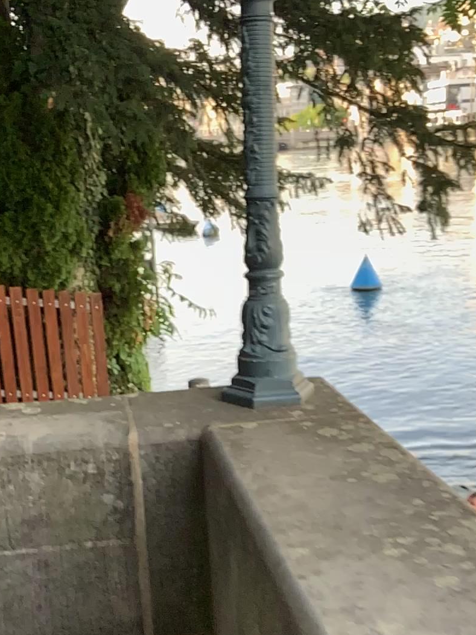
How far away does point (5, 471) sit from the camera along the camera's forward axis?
2.43 meters

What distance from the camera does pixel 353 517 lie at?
1.84 metres

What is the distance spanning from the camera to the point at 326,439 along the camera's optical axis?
2304mm

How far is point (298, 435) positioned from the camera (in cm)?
235

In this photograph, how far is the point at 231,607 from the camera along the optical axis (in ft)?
7.04

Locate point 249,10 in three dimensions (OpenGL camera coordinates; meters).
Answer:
(0.03, 0.79, -2.59)

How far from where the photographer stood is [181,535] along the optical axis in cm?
253

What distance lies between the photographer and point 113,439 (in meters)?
2.48

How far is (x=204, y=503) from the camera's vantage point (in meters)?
2.46

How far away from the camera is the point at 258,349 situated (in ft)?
8.75
